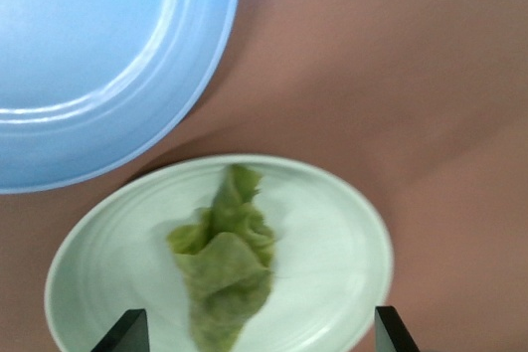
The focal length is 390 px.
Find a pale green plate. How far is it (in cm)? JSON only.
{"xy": [336, 262], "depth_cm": 24.3}
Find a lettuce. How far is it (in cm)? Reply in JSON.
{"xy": [222, 265], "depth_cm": 19.9}
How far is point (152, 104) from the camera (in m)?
0.169
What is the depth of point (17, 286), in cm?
22.0
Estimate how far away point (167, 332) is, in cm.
25.6
